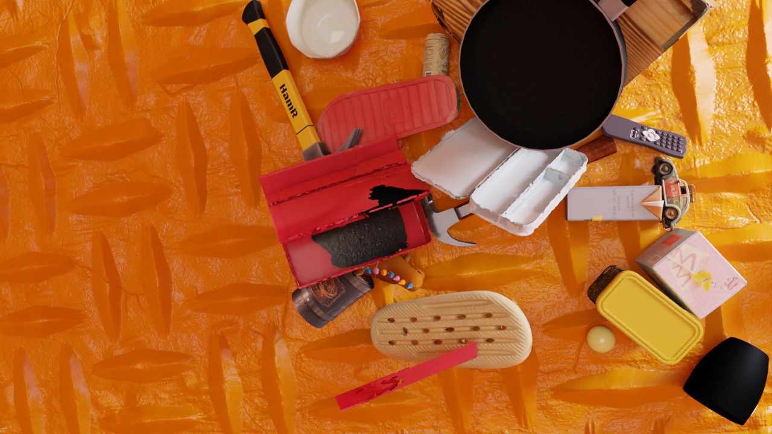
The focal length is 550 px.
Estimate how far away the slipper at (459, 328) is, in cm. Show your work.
Edge pixels: (370, 329), (530, 329)
Actual size parallel to the image plane ≈ 24.7 cm
Size in the image = 530 - 370 = 160 px
Distance from the camera = focal length * actual size / size in the image = 550 * 24.7 / 160 = 84.9 cm
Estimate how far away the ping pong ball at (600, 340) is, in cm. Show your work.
Edge pixels: (586, 339), (615, 339)
Actual size parallel to the image plane ≈ 4.3 cm
Size in the image = 615 - 586 = 29 px
Distance from the camera = focal length * actual size / size in the image = 550 * 4.3 / 29 = 81.6 cm
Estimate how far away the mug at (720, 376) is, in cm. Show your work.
Edge pixels: (751, 344), (711, 410)
Actual size parallel to the image plane ≈ 10.9 cm
Size in the image = sqrt((751 - 711)^2 + (410 - 344)^2) = 77 px
Distance from the camera = focal length * actual size / size in the image = 550 * 10.9 / 77 = 77.9 cm
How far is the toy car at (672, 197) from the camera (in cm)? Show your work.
Edge pixels: (657, 156), (671, 229)
Actual size parallel to the image plane ≈ 10.8 cm
Size in the image = sqrt((671 - 657)^2 + (229 - 156)^2) = 74 px
Distance from the camera = focal length * actual size / size in the image = 550 * 10.8 / 74 = 80.3 cm
